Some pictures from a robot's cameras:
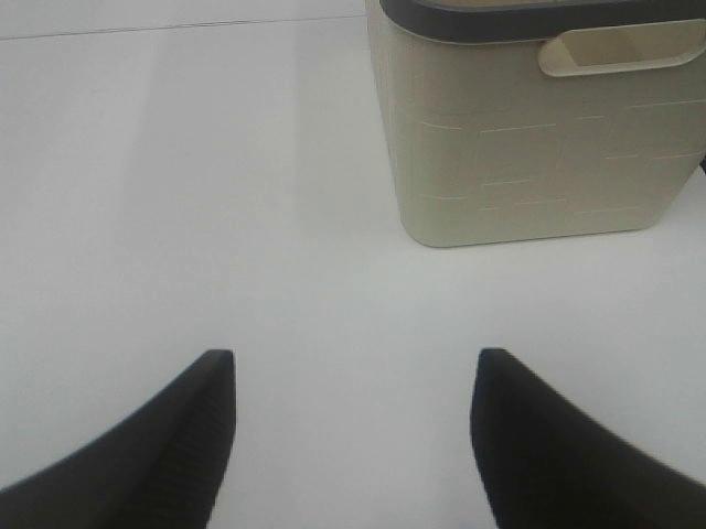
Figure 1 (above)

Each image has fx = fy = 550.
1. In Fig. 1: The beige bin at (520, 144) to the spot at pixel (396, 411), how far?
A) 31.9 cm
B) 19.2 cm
B
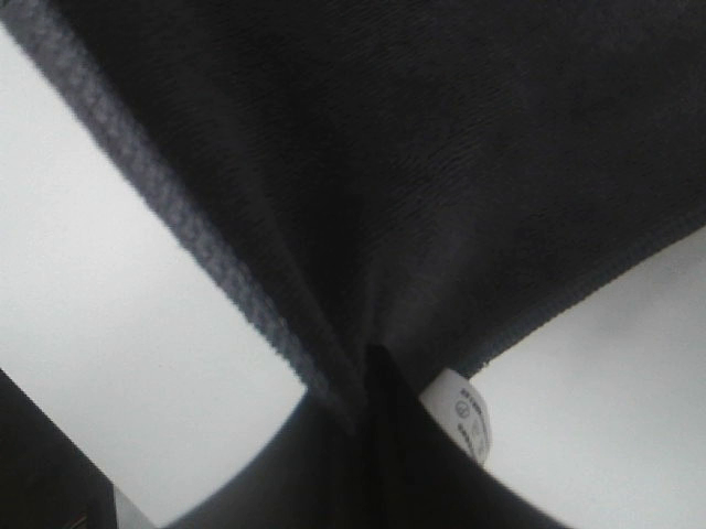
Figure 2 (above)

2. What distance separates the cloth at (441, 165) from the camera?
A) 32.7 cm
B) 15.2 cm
B
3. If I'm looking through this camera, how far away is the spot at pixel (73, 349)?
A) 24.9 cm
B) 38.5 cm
A
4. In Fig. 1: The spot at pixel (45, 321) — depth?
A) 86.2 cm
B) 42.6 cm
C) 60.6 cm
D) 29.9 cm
B
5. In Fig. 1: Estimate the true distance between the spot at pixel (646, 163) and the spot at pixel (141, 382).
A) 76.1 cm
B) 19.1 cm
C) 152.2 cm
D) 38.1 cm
D
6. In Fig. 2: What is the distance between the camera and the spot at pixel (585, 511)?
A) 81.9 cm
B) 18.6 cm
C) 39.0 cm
B
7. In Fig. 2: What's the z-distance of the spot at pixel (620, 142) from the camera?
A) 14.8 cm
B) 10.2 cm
A
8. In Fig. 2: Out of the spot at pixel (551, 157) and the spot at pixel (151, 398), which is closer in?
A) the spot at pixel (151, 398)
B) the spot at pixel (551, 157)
B
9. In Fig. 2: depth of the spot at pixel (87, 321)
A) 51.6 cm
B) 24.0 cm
B
